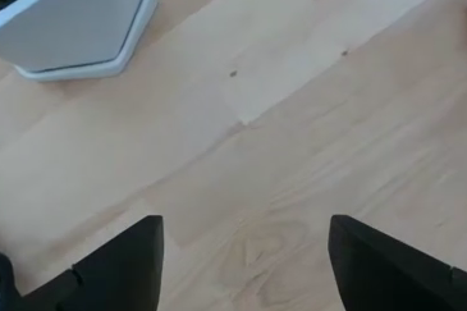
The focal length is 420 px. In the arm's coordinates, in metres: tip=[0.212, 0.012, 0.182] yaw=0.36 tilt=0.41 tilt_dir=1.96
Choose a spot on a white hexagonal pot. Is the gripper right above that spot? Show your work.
White hexagonal pot: pixel (64, 32)
Spot straight below the gripper: (230, 206)
Error right in the picture ≈ -0.092 m
Error up in the picture ≈ 0.098 m
Picture right, in the arm's axes = (cos(yaw), sin(yaw)) = (cos(0.36), sin(0.36)) = (0.936, 0.352)
Picture up, in the arm's axes = (-sin(yaw), cos(yaw)) = (-0.352, 0.936)
Move = error right × picture right + error up × picture up = -0.092 × (0.936, 0.352) + 0.098 × (-0.352, 0.936) = (-0.121, 0.059) m
Goal = tip + move = (0.212, 0.012) + (-0.121, 0.059) = (0.091, 0.071) m
Distance to move = √((-0.121)² + 0.059²) = 0.135 m
Lined up (within 0.02 m)? 0.135 ≥ 0.02, so no
